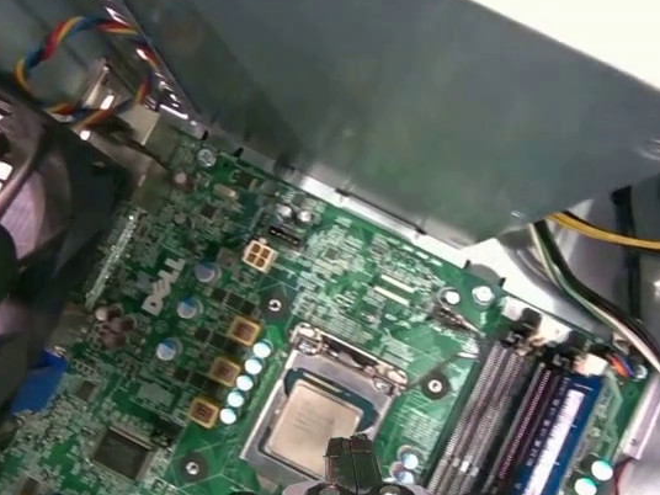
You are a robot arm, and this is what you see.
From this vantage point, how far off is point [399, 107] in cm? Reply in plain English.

The depth is 11.6 centimeters.

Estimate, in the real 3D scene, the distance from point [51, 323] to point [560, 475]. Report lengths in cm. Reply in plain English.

About 18.3 centimeters.

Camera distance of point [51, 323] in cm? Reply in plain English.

Point [51, 323] sits about 15.4 centimeters away.

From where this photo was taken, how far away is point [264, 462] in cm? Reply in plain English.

Roughly 19.4 centimeters from the viewpoint.

